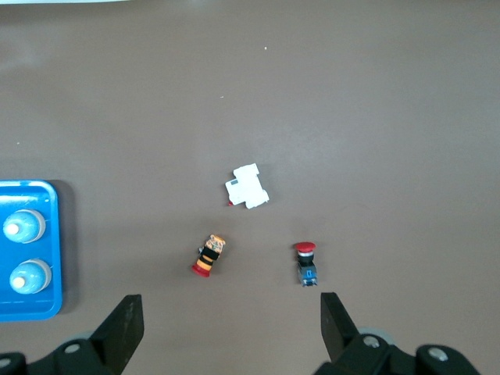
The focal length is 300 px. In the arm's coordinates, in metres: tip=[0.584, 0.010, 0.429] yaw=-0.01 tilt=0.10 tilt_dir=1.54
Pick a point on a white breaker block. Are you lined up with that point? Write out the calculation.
White breaker block: at (248, 186)
Where the gripper would land: (244, 215)
Offset right in the picture ≈ 0.010 m
Offset up in the picture ≈ 0.058 m
Picture right, in the arm's axes = (cos(yaw), sin(yaw)) = (cos(-0.01), sin(-0.01)) = (1.000, -0.010)
Picture up, in the arm's axes = (-sin(yaw), cos(yaw)) = (0.010, 1.000)
Move = offset right × picture right + offset up × picture up = 0.010 × (1.000, -0.010) + 0.058 × (0.010, 1.000) = (0.011, 0.058) m
New position = tip + move = (0.584, 0.010) + (0.011, 0.058) = (0.595, 0.068) m
Length of the move = √(0.011² + 0.058²) = 0.059 m
Lined up (within 0.02 m)? 0.059 ≥ 0.02, so no
